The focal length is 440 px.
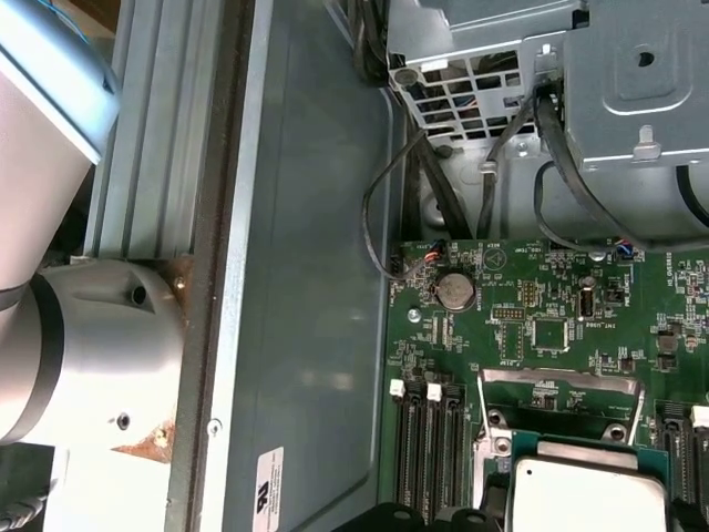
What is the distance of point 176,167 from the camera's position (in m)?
0.120

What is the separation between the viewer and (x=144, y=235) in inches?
4.73

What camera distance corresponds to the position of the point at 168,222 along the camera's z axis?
0.392ft

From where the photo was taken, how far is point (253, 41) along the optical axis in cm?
6.8

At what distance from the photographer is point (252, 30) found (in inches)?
2.69

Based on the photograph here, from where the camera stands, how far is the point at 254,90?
0.068m

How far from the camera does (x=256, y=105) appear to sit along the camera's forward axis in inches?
2.66

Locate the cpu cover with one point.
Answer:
(556, 377)
